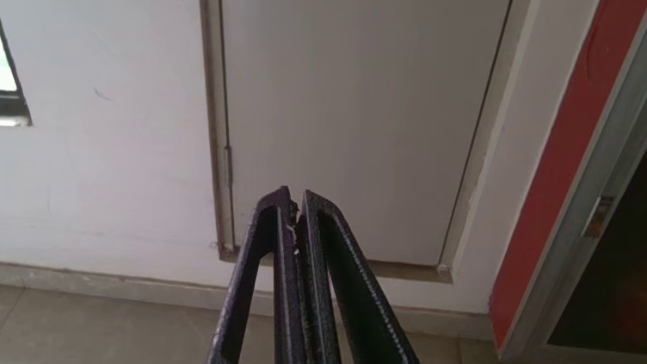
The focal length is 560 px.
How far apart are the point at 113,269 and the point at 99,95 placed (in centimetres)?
52.8

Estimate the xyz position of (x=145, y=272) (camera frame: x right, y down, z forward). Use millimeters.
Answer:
(-474, 240, 1430)

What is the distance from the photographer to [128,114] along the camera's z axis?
1.151 m

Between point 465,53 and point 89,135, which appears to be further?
point 89,135

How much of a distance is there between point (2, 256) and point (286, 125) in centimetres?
91.7

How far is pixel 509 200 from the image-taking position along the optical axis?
121.1 centimetres

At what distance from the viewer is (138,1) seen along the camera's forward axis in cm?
101.3

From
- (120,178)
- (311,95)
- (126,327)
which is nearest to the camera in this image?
(311,95)

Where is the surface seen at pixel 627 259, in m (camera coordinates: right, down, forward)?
(0.525, 0.139, 1.046)

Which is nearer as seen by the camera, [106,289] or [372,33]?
[372,33]

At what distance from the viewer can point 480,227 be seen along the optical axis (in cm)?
126.2

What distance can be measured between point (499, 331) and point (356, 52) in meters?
0.673

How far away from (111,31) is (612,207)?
36.72 inches

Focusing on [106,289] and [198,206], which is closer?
[198,206]

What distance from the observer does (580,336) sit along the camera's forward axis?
117.1 centimetres

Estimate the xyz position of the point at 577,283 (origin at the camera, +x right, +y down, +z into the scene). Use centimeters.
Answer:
(46.2, 19.0, 108.7)

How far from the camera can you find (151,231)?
1344 mm

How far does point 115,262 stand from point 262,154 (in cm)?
53.7

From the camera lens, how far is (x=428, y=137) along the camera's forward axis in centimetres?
117.7

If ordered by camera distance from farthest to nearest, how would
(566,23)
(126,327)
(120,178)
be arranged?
(126,327) > (120,178) > (566,23)

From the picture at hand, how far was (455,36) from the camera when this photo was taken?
3.465ft

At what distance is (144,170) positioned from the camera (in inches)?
48.59

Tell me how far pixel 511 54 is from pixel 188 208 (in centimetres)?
74.0
